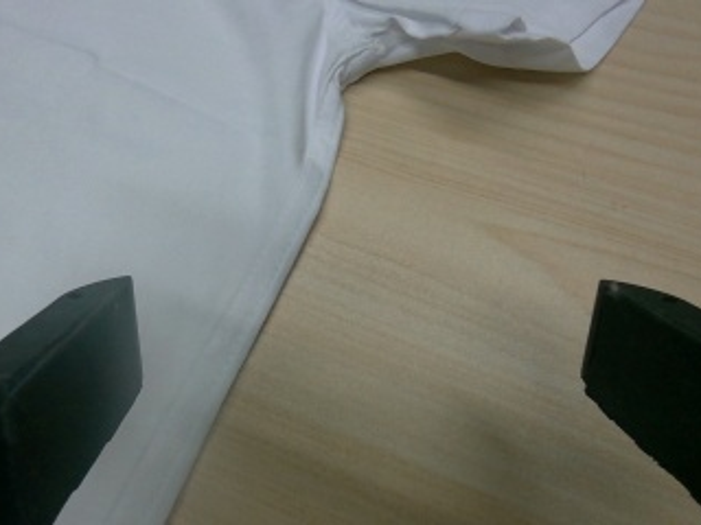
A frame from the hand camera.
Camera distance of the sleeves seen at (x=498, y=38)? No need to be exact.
0.16 m.
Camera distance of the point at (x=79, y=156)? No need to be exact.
0.14 m.
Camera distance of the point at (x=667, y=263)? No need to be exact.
0.14 m.
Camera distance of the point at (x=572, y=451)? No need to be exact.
0.12 m.
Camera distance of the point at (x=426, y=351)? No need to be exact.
0.13 m.
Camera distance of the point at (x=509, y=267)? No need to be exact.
0.14 m.
